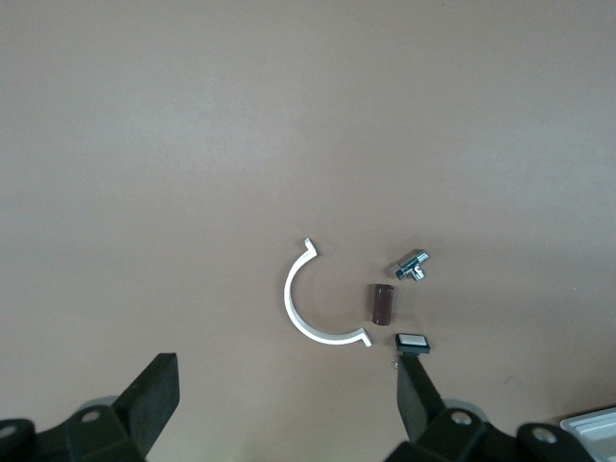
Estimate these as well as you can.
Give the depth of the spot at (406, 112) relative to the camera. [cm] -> around 56.9 centimetres
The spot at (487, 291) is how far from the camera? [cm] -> around 60.3 centimetres
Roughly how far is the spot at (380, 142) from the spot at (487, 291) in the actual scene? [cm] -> around 29.5 centimetres
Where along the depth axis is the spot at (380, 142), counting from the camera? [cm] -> around 57.7 centimetres
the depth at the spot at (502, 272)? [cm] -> around 59.8 centimetres
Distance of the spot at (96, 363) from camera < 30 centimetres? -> no
